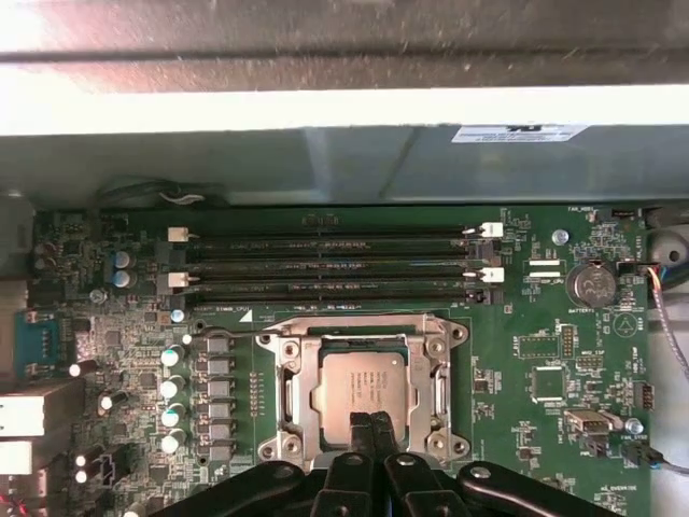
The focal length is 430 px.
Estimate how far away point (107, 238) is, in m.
0.207
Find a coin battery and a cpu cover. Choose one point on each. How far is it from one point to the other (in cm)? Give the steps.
Coin battery: at (589, 284), depth ~ 20.3 cm
Cpu cover: at (293, 393), depth ~ 20.0 cm
Gap across the image ~ 15.1 cm
Depth gap = 20.3 - 20.0 = 0.3 cm
Total distance = sqrt(gap across the image**2 + depth gap**2) = sqrt(15.1**2 + 0.3**2) = 15.1 cm
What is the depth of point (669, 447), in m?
0.223
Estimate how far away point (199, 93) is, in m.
0.059
